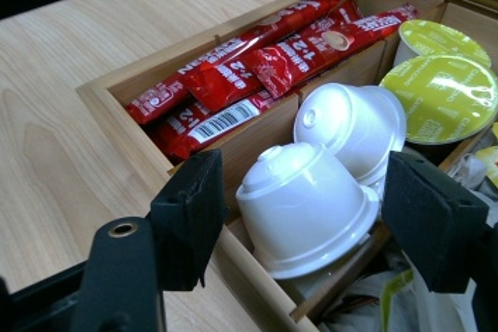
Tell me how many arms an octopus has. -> An octopus has eight arms.
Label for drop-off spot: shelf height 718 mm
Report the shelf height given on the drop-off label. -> The shelf height is 718 mm.
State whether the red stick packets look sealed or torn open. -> They look sealed.
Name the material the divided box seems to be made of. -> Light-coloured wood.
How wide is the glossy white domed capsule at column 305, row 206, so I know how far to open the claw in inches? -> Roughly 1.5 in.
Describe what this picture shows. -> A black two-fingered gripper is positioned over a divided wooden box holding red stick packets, white domed capsules and capsules with yellow-green lids.
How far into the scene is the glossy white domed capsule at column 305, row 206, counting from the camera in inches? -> I'd say 3.5 in.
